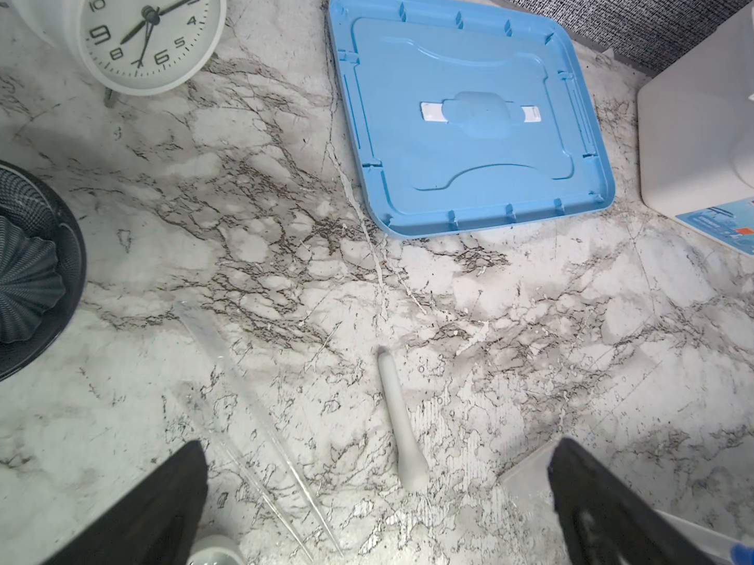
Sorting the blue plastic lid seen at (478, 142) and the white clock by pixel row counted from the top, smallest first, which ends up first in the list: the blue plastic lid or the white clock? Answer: the white clock
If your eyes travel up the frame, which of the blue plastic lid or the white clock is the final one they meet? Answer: the white clock
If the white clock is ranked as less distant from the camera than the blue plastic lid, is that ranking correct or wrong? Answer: correct
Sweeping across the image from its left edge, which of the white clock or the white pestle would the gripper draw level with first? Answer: the white clock
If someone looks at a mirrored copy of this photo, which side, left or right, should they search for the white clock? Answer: right
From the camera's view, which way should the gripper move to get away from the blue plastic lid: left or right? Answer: left
